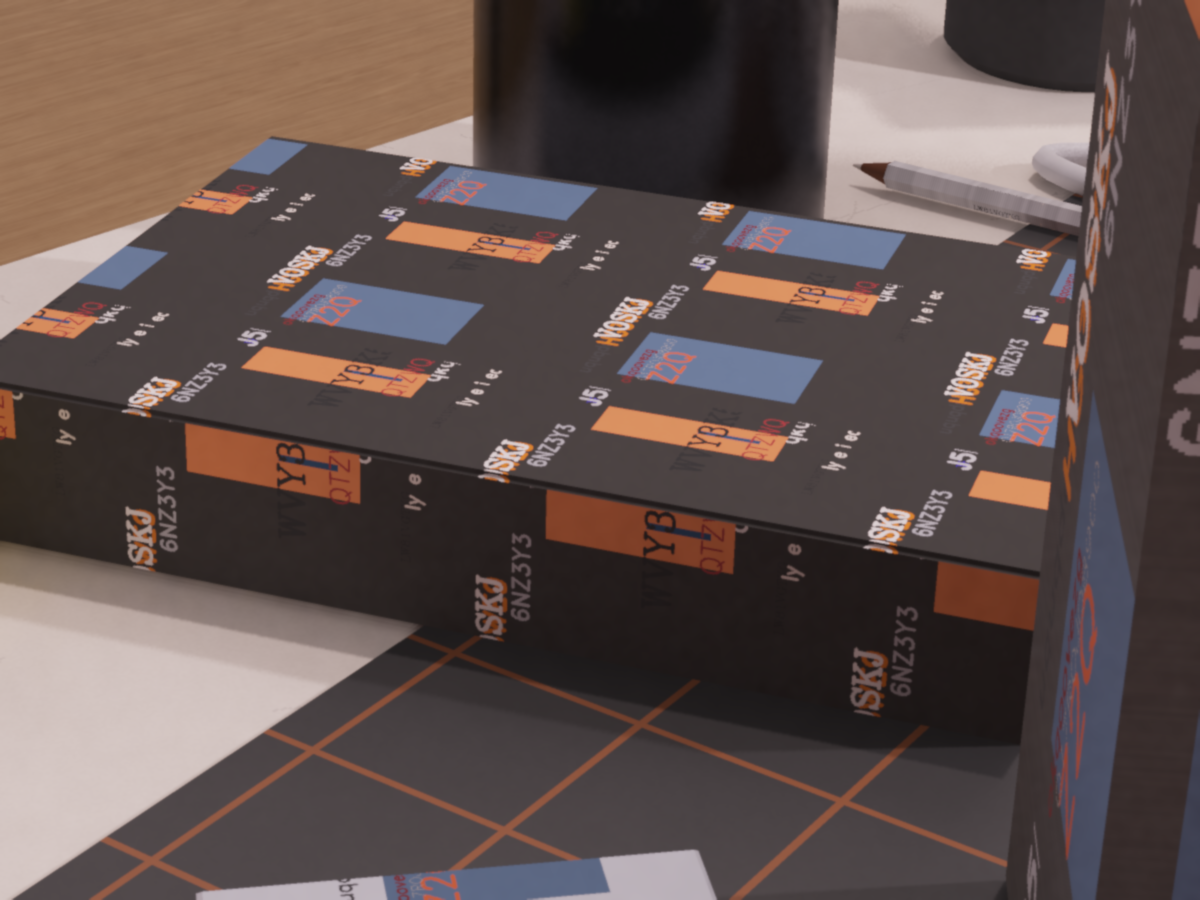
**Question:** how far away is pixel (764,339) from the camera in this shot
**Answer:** It's 52.9 cm away.

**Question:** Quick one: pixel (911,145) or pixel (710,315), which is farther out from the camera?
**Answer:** Pixel (911,145) lies farther out.

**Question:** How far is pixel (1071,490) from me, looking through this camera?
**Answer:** It's roughly 37.1 cm from the lens.

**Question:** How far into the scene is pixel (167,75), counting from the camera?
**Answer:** I'd say 343.8 cm.

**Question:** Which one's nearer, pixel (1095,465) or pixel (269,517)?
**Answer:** Pixel (1095,465).

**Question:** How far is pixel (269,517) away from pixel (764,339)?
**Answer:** Roughly 10.3 cm in a straight line.

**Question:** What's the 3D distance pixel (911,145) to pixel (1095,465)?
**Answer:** Straight line: 39.0 cm.

